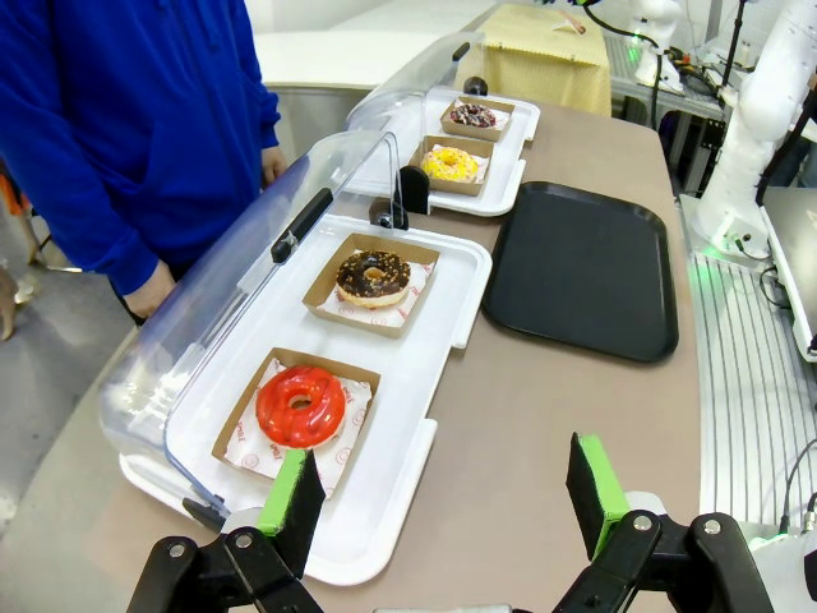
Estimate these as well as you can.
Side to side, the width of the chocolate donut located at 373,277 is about 3.5 inches.
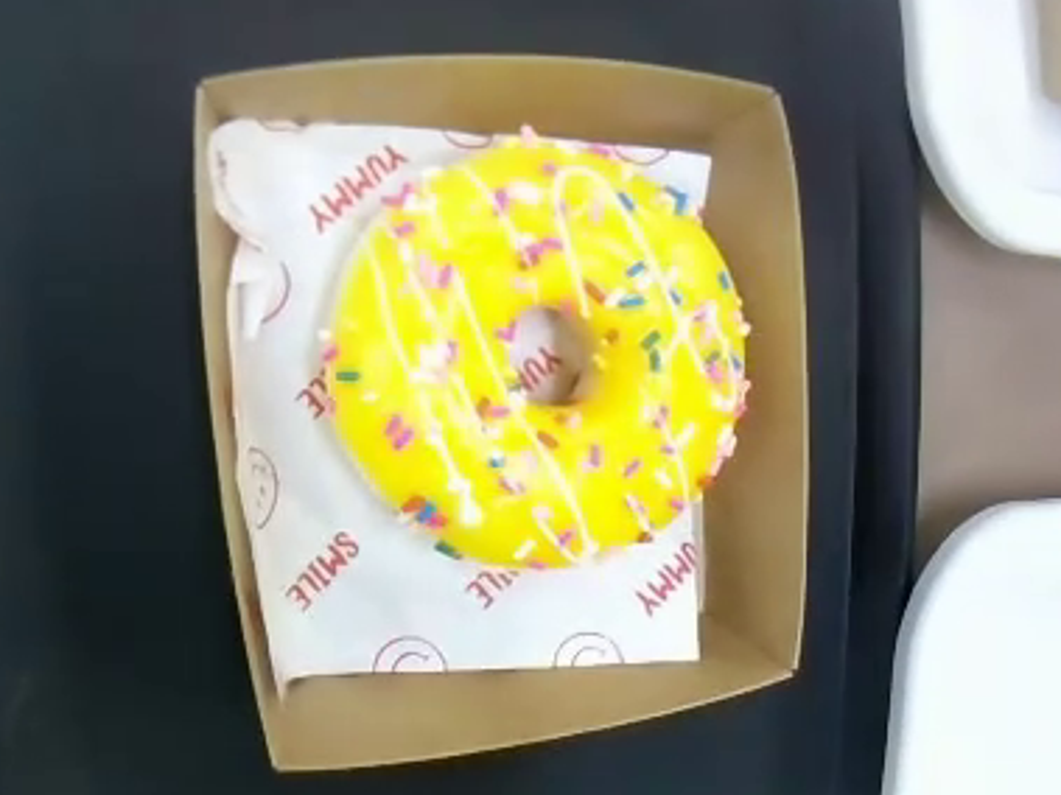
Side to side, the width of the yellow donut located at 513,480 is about 3.6 inches.
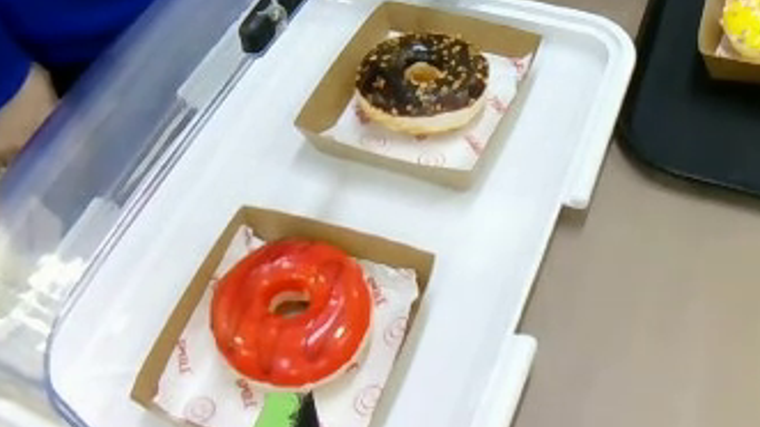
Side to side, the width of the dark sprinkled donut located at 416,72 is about 3.6 inches.
